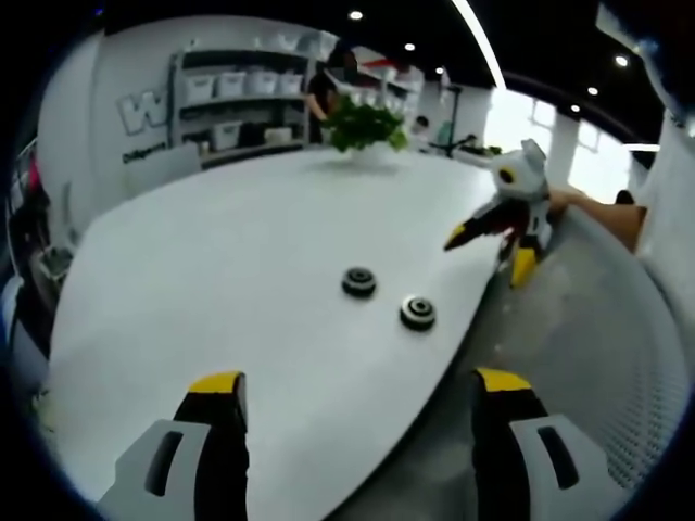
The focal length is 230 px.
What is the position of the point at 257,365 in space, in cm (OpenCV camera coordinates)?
(-9.5, 9.6, 19.8)

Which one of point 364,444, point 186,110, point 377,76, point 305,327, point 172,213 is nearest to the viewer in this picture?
point 364,444

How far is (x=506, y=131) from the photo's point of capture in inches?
136.31

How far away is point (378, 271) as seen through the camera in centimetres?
33.5

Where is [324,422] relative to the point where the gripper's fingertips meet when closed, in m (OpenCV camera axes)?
(-0.029, 0.072, 0.045)

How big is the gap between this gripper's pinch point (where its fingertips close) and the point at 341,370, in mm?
99

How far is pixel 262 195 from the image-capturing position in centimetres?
57.6

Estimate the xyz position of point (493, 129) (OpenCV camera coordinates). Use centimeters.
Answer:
(297.5, -294.5, 363.3)

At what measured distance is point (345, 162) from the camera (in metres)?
1.020

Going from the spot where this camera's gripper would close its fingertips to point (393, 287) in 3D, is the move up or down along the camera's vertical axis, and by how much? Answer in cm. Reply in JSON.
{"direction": "up", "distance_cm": 3.2}

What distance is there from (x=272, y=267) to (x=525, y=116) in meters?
5.523

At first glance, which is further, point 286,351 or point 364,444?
point 286,351

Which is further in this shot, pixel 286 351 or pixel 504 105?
pixel 504 105

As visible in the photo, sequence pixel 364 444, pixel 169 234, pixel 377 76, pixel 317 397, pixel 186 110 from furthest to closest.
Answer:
1. pixel 377 76
2. pixel 186 110
3. pixel 169 234
4. pixel 317 397
5. pixel 364 444

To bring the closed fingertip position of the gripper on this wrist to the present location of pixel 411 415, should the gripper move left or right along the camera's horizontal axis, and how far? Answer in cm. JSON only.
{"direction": "right", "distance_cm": 4.6}

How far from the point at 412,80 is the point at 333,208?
4.440 meters

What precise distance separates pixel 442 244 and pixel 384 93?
143.03 inches

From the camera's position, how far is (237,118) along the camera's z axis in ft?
6.574

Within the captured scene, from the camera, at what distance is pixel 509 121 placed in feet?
10.840

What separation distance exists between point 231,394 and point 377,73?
4.034 m

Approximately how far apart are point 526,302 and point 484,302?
82 millimetres

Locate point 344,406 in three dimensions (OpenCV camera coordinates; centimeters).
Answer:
(-0.8, 12.1, 17.5)

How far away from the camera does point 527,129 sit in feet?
10.247

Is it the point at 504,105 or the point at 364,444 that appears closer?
the point at 364,444

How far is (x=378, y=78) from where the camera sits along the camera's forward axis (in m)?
2.644

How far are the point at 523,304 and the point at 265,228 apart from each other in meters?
0.453

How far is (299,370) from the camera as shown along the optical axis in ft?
0.657
